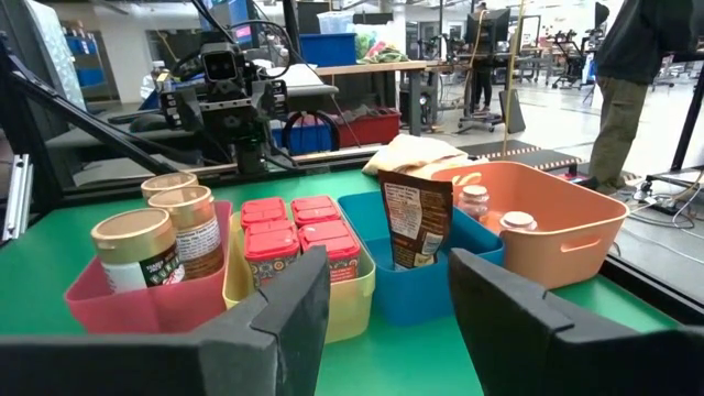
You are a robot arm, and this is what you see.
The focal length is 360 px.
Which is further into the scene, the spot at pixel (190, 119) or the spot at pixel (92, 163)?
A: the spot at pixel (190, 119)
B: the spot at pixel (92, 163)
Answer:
B
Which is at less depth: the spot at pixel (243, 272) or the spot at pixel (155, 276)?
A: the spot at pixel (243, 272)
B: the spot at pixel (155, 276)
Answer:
B
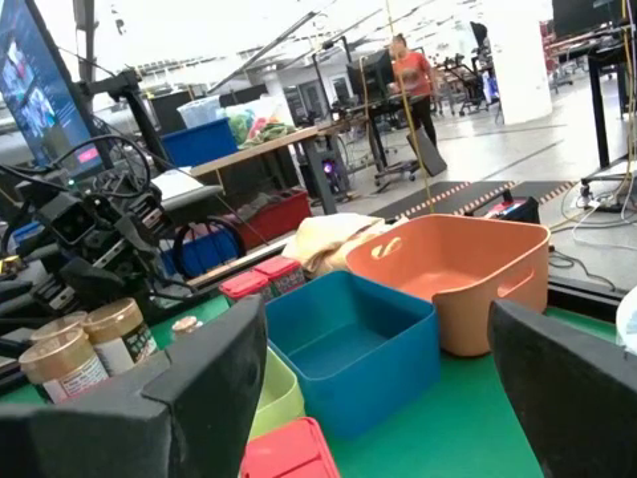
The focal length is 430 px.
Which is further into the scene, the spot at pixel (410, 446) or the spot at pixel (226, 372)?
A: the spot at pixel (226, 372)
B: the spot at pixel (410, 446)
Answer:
B
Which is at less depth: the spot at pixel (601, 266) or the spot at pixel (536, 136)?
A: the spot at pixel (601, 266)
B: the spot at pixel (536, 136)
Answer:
A
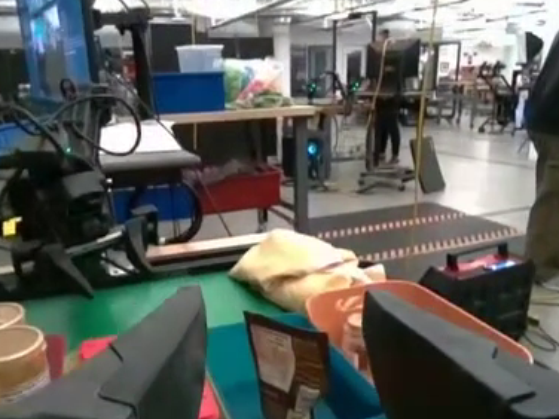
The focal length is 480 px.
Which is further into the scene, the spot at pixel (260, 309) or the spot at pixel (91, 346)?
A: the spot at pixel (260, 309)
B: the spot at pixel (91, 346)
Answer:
A
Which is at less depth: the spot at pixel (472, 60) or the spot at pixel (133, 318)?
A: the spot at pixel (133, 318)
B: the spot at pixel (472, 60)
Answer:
A
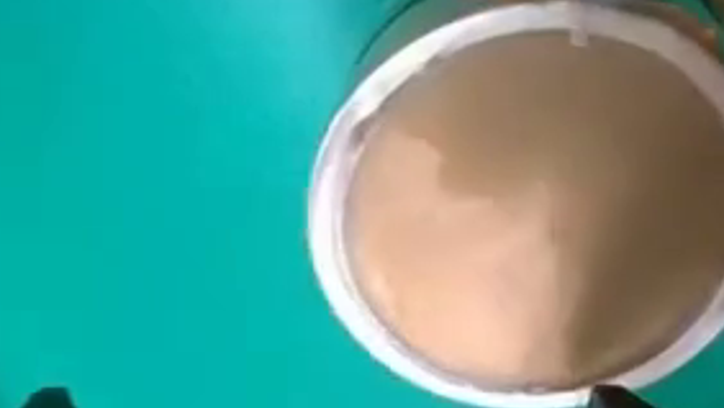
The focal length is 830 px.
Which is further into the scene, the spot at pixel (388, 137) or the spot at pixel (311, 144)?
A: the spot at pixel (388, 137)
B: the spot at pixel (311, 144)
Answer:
B
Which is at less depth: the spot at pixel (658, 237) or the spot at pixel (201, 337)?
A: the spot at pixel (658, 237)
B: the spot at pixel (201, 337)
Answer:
A
